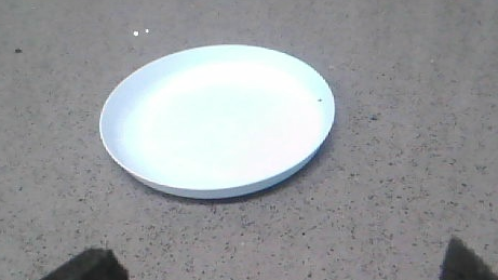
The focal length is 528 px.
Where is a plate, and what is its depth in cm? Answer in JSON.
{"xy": [218, 120], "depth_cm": 44.5}
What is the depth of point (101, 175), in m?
0.403
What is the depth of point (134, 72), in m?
0.462
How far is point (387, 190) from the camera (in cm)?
37.9
